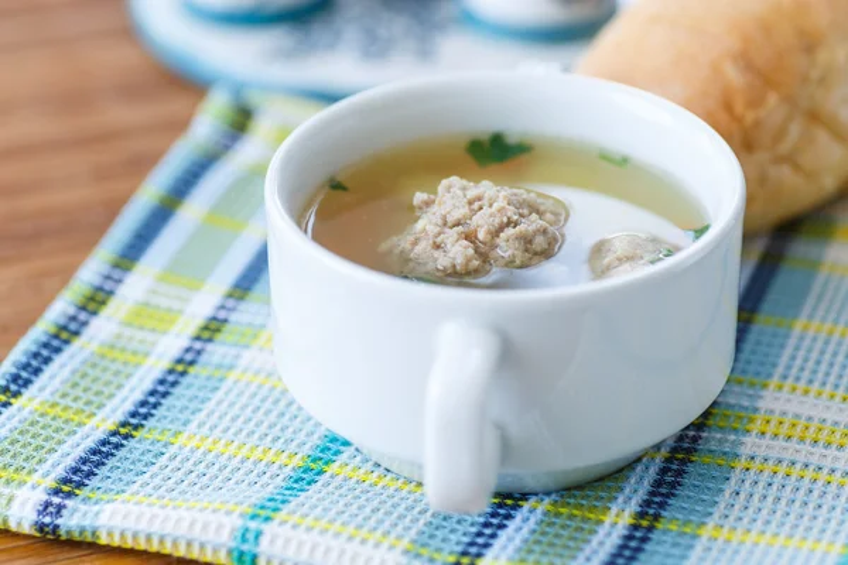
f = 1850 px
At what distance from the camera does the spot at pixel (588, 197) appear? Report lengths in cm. approx. 46.2 cm
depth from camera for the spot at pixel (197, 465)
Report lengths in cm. approx. 44.1 cm
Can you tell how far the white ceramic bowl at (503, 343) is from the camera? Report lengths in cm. approx. 38.7 cm
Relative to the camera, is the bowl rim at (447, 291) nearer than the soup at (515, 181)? yes
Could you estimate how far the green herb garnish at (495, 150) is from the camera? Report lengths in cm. approx. 47.8 cm
